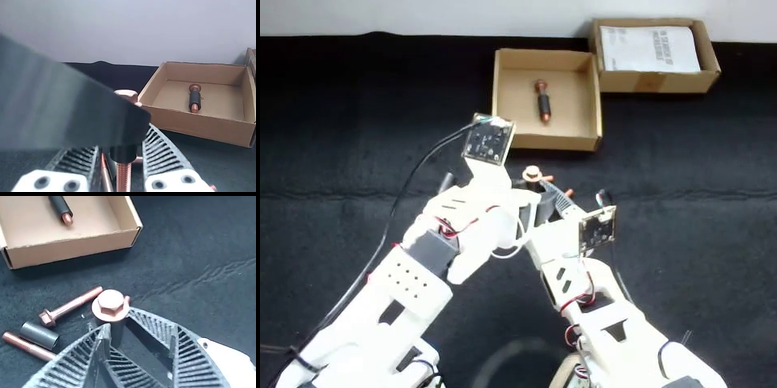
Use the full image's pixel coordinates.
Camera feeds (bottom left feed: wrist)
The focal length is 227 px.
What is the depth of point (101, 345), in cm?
12.1
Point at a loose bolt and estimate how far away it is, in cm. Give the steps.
Location: (71, 306)
Edges: (41, 321), (102, 290)
Apparent size = sqrt((102 - 41)^2 + (321 - 290)^2) = 68 px
Real size: about 7.6 cm
Depth = focal length * real size / apparent size = 227 * 7.6 / 68 = 25.4 cm
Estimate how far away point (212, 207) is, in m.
0.393
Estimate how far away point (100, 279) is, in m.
0.271
